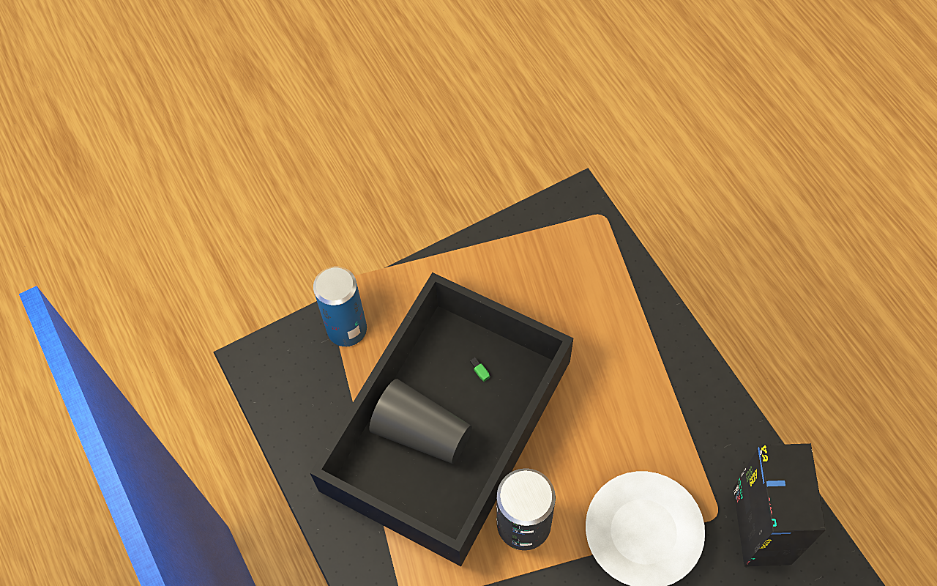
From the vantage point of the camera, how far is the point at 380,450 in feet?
4.74

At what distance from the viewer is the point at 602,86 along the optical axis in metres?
2.52

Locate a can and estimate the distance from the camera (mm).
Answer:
[525,508], 1285 mm

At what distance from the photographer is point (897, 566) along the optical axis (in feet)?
6.71

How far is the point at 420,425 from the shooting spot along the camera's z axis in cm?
138.7

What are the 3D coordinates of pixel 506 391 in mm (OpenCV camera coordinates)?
(48, 126, 1475)

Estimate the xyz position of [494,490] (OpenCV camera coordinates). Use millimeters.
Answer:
(31, 233, 1362)

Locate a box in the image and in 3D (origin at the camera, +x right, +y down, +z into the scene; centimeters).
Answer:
[778,505], at (33.5, 22.9, 124.3)

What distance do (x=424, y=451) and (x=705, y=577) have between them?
0.37 m

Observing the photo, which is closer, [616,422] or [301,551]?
[616,422]

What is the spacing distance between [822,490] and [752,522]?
0.85 meters

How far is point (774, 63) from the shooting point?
253.8 cm

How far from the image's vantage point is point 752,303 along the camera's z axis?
227.9 centimetres

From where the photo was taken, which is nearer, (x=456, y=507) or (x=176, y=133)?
(x=456, y=507)

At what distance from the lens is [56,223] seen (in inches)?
94.33

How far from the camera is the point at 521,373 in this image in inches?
58.47

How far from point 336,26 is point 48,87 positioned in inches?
25.64

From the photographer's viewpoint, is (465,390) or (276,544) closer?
(465,390)

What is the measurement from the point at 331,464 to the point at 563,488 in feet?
0.94
